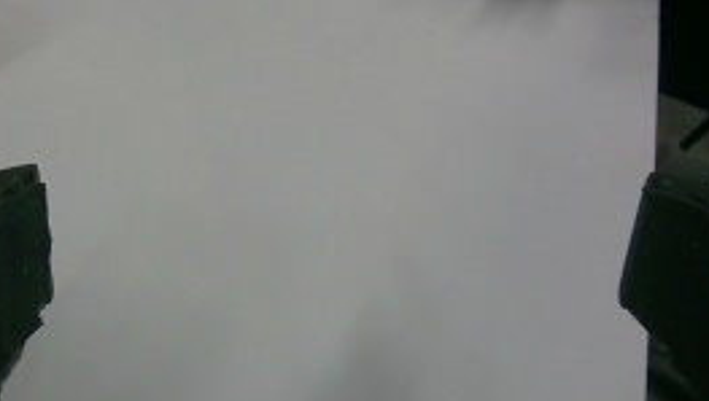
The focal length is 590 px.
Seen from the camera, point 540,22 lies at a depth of 0.367 m.
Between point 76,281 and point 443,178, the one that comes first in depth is point 76,281.
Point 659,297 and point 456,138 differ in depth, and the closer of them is point 659,297.
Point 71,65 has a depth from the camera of 0.240 m.
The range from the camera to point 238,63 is 0.269 m.
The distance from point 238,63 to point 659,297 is 0.218 m.
